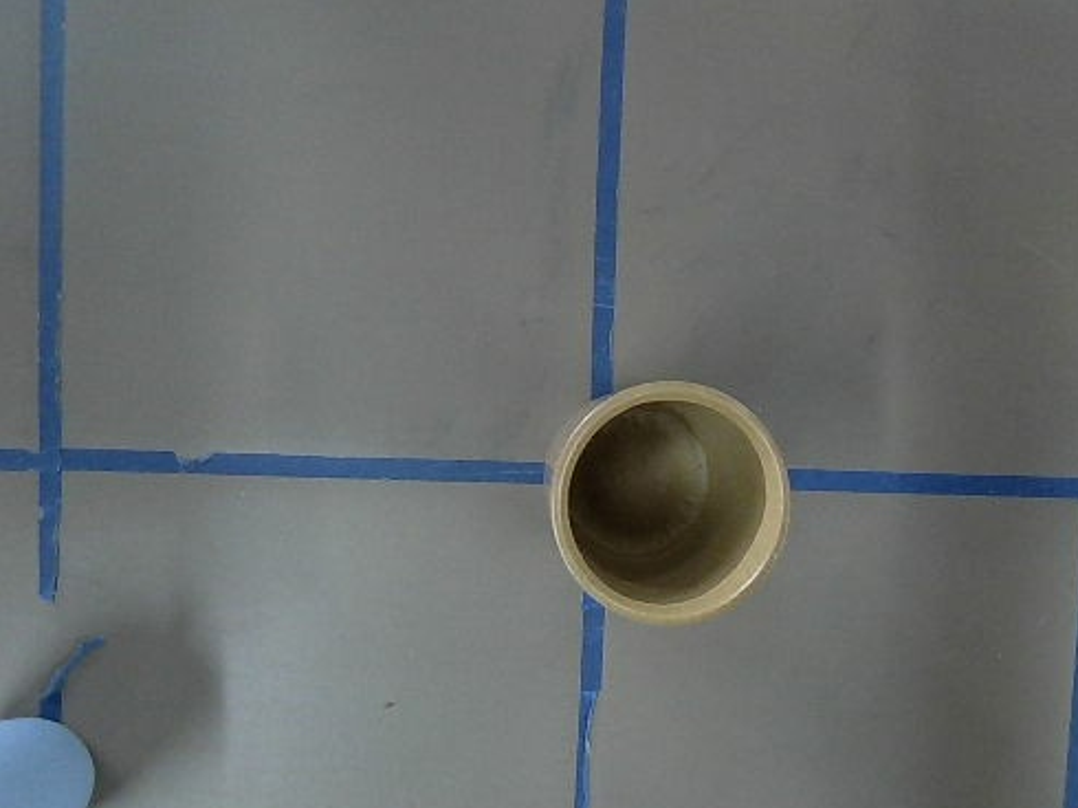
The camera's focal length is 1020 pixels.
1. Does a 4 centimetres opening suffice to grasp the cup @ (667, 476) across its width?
nope
